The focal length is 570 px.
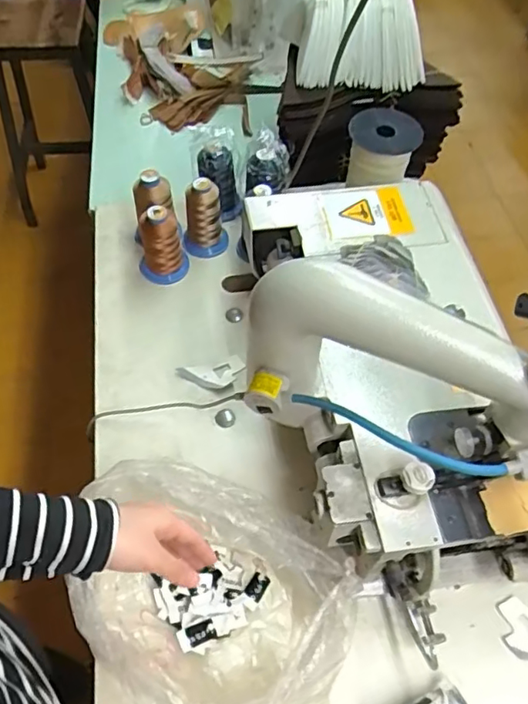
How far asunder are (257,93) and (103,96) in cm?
27.6

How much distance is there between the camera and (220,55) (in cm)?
108.3

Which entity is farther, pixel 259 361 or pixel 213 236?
pixel 213 236

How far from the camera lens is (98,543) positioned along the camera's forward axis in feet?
1.33

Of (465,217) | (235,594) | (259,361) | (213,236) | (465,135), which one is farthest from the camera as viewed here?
(465,135)

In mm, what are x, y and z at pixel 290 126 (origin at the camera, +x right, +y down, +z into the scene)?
(37, -314, 803)

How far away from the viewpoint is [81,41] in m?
1.32

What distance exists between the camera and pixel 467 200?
172.6cm

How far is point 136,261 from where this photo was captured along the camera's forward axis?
0.81 m

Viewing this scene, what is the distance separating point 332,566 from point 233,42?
0.96 m

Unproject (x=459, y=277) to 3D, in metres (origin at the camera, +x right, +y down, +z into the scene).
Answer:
(0.226, -0.085, 0.664)

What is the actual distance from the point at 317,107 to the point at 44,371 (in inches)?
41.55

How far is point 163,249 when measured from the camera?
752 mm

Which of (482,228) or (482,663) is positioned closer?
(482,663)

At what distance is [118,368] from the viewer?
732 mm

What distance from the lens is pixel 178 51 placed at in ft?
3.51

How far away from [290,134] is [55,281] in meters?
1.04

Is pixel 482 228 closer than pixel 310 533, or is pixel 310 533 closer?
pixel 310 533

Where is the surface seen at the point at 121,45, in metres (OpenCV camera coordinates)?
(-0.269, -0.578, 1.079)

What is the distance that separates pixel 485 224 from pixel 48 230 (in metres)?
1.32

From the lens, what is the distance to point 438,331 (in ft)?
1.40

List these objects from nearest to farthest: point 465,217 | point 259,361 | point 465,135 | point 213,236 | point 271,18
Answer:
point 259,361 < point 213,236 < point 271,18 < point 465,217 < point 465,135

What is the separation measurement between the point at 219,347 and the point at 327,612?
354 millimetres
